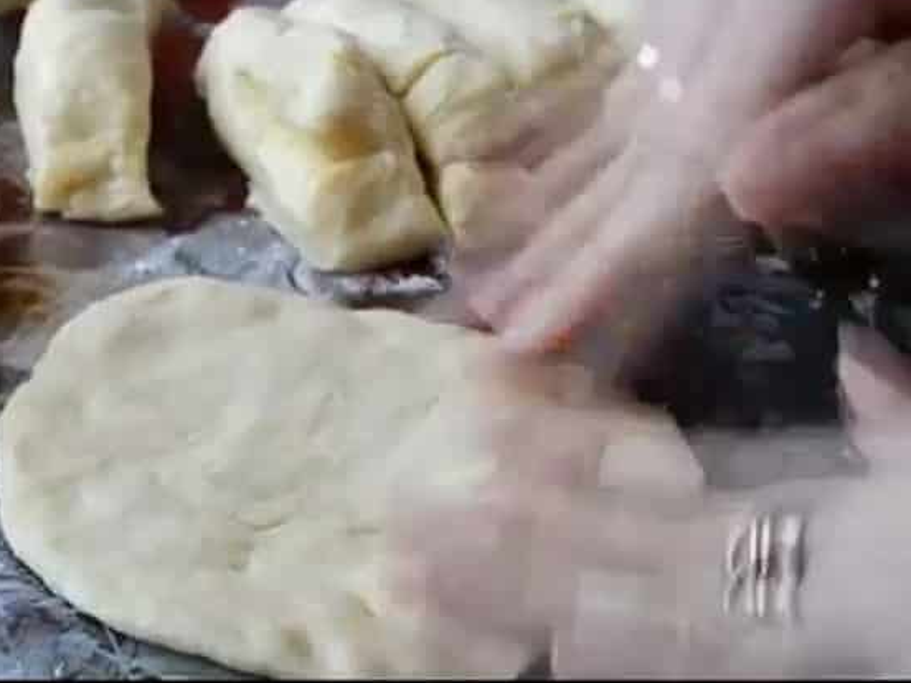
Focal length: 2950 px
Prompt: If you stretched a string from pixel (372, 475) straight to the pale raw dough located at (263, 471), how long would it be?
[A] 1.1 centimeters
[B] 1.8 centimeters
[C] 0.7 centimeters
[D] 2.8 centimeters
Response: D

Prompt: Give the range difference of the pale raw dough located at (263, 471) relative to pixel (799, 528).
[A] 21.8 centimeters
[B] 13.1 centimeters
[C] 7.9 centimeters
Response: B

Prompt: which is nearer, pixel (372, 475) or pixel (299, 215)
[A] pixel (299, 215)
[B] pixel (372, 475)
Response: B

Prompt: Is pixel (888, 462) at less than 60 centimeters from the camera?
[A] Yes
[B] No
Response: B

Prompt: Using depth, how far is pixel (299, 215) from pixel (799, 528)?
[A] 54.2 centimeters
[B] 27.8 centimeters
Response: B

